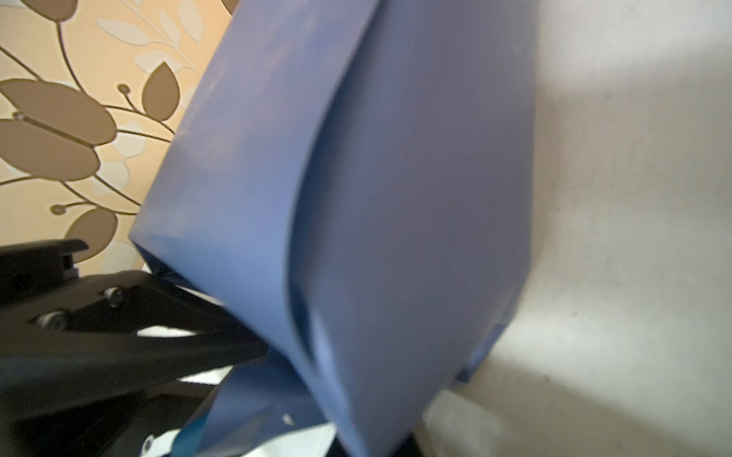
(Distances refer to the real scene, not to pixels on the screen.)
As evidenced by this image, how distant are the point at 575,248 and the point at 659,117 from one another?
1.60 inches

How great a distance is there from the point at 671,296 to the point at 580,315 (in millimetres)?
18

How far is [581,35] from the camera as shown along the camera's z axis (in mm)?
93

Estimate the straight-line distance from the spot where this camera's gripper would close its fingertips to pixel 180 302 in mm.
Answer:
83

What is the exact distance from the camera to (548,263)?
0.078m

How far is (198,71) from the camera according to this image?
0.577 metres

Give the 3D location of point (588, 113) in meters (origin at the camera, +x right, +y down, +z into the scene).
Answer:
(0.069, -0.033, 0.083)

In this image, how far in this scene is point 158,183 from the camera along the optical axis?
100 millimetres

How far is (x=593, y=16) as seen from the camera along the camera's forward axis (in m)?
0.092

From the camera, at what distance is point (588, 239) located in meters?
0.073

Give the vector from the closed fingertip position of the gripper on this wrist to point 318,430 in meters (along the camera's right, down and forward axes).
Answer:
(-0.023, 0.034, 0.017)

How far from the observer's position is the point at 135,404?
100 mm

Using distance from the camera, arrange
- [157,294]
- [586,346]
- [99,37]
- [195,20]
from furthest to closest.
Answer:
[195,20] > [99,37] > [157,294] > [586,346]

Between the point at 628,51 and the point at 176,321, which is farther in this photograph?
the point at 176,321

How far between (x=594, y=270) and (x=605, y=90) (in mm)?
55

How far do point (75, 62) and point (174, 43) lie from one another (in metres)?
0.165

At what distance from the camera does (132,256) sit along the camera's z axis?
52.5cm

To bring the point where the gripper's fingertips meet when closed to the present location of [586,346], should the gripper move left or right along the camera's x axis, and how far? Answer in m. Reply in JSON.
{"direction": "right", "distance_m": 0.056}

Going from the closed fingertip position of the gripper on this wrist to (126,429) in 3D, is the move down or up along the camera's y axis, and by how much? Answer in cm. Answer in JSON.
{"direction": "down", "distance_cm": 2.5}

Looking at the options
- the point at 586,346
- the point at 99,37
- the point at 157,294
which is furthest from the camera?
the point at 99,37

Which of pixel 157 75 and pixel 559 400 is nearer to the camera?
pixel 559 400

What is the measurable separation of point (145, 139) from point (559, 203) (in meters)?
0.709

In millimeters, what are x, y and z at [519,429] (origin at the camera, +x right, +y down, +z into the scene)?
(40, 53, 70)

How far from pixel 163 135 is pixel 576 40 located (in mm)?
701

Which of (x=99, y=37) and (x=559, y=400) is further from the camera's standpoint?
(x=99, y=37)

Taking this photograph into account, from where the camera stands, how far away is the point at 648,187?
6.8 cm

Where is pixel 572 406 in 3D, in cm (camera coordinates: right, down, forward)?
(5.0, 4.4, 6.5)
